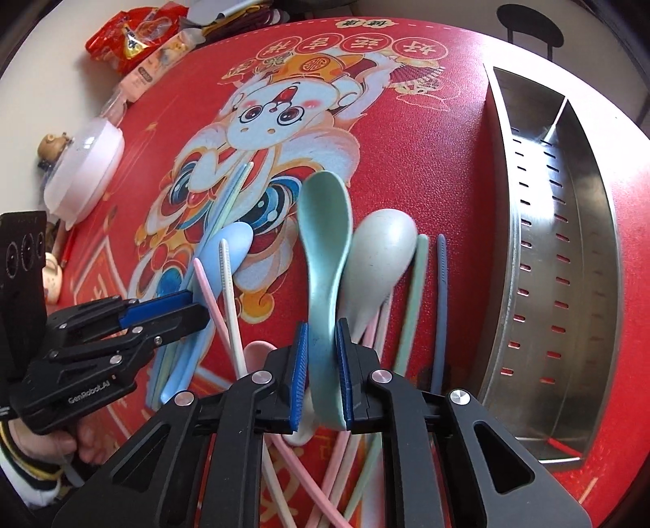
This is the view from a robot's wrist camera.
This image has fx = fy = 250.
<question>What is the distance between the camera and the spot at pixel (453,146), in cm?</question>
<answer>15.3cm.</answer>
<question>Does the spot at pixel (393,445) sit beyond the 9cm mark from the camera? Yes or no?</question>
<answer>No.</answer>
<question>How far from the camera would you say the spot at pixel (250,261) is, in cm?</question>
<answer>16.9cm.</answer>
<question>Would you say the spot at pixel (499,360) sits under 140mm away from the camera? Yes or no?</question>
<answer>Yes.</answer>
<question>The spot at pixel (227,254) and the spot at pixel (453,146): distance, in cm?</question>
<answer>17.6cm.</answer>
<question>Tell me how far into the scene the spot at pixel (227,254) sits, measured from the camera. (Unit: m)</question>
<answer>0.133m.</answer>
